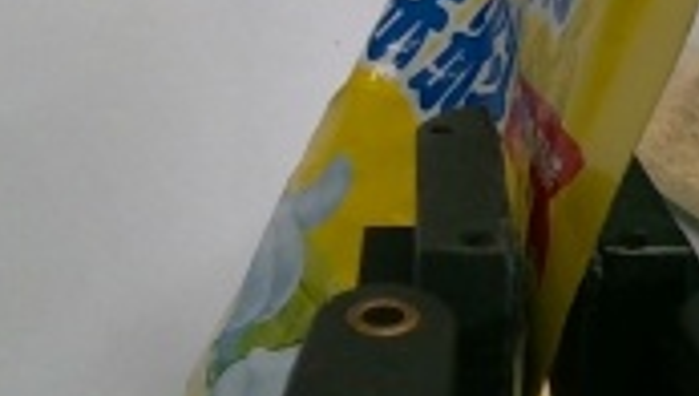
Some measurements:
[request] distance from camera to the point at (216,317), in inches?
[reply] Maybe 8.8 in.
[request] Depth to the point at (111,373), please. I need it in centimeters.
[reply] I'd estimate 20.7 cm.
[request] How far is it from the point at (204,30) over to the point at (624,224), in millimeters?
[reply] Straight line: 201 mm.
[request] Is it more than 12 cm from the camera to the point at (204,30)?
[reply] Yes.
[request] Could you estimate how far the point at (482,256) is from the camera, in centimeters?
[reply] It's 8.0 cm away.
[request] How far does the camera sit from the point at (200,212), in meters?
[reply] About 0.235 m.
